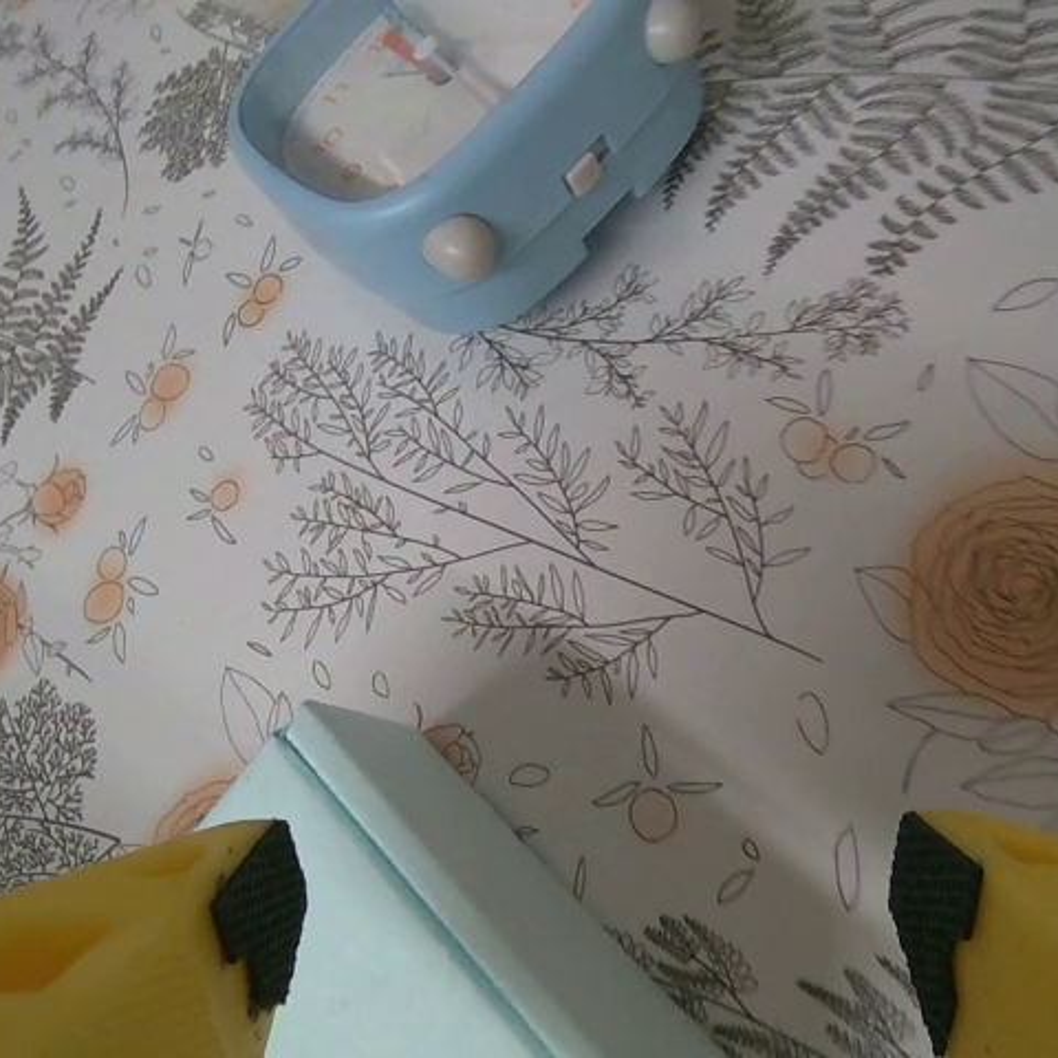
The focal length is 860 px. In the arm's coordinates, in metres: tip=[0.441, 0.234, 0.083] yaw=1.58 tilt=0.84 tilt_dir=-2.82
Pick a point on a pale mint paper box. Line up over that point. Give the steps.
Pale mint paper box: at (446, 948)
Going straight down, the gripper lands at: (717, 850)
Offset right in the picture ≈ -0.031 m
Offset up in the picture ≈ -0.013 m
Picture right, in the arm's axes = (cos(yaw), sin(yaw)) = (cos(1.58), sin(1.58)) = (-0.009, 1.000)
Picture up, in the arm's axes = (-sin(yaw), cos(yaw)) = (-1.000, -0.009)
Move = offset right × picture right + offset up × picture up = -0.031 × (-0.009, 1.000) + (-0.013) × (-1.000, -0.009) = (0.013, -0.031) m
Target = tip + move = (0.441, 0.234) + (0.013, -0.031) = (0.454, 0.203) m
Distance to move = √(0.013² + (-0.031)²) = 0.034 m
Lined up before the move (within 0.02 m)? 0.034 ≥ 0.02, so no
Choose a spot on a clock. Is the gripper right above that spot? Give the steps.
Clock: at (549, 133)
Going straight down, the gripper lands at: (717, 850)
Offset right in the picture ≈ -0.014 m
Offset up in the picture ≈ 0.124 m
Picture right, in the arm's axes = (cos(yaw), sin(yaw)) = (cos(1.58), sin(1.58)) = (-0.009, 1.000)
Picture up, in the arm's axes = (-sin(yaw), cos(yaw)) = (-1.000, -0.009)
Move = offset right × picture right + offset up × picture up = -0.014 × (-0.009, 1.000) + 0.124 × (-1.000, -0.009) = (-0.124, -0.015) m
Target = tip + move = (0.441, 0.234) + (-0.124, -0.015) = (0.317, 0.219) m
Distance to move = √((-0.124)² + (-0.015)²) = 0.125 m
Lined up (within 0.02 m)? 0.125 ≥ 0.02, so no
